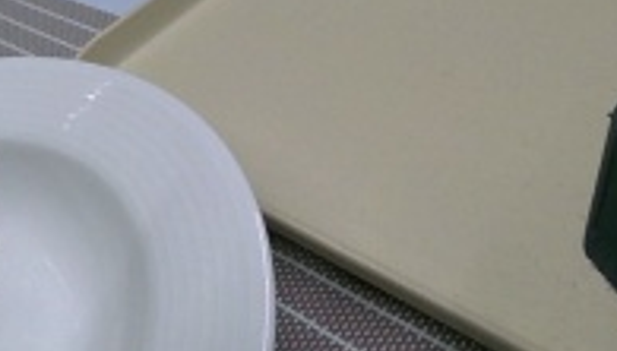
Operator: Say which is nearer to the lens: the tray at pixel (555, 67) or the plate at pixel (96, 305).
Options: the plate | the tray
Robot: the plate
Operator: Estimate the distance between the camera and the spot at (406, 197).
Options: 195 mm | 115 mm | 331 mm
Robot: 195 mm
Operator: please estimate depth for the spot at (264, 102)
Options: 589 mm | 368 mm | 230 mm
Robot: 230 mm
